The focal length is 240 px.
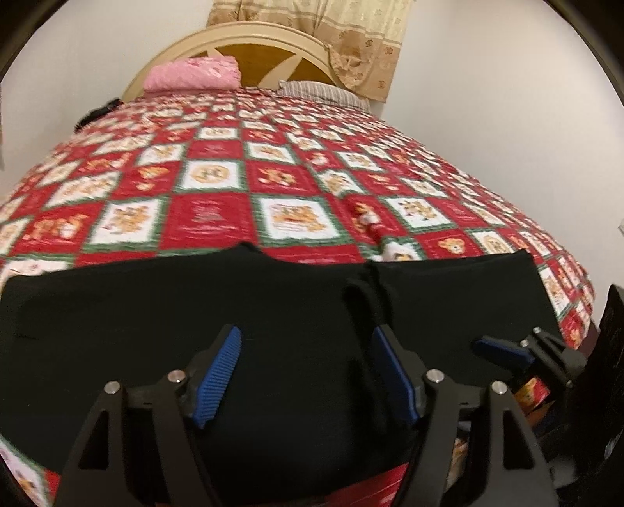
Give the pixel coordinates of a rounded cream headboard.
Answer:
(242, 37)

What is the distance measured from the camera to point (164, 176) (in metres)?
0.262

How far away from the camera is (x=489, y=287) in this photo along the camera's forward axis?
18.2 cm

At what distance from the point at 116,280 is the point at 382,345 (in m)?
0.174

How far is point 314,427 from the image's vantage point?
100 mm

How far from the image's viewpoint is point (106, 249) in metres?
0.163

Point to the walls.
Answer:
[487,85]

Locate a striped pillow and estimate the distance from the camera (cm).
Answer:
(323,93), 120.1 cm

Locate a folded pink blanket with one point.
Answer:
(191, 74)

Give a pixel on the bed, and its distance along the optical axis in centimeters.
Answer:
(304, 175), 33.0 centimeters

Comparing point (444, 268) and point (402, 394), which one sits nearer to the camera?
point (402, 394)

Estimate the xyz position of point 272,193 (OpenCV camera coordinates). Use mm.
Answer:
(-39, -87, 276)

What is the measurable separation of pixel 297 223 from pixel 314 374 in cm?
16.0

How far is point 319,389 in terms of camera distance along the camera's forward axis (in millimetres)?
117

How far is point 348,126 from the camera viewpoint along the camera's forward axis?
704 millimetres

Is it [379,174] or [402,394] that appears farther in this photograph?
[379,174]

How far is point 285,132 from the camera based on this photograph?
0.477 m

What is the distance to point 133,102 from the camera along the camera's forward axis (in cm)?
76.7

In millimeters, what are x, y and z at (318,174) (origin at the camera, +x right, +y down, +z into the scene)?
(20, -137, 340)

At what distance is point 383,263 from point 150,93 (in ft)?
4.760

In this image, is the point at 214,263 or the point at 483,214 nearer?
the point at 214,263

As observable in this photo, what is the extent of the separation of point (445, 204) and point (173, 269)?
1.253 ft
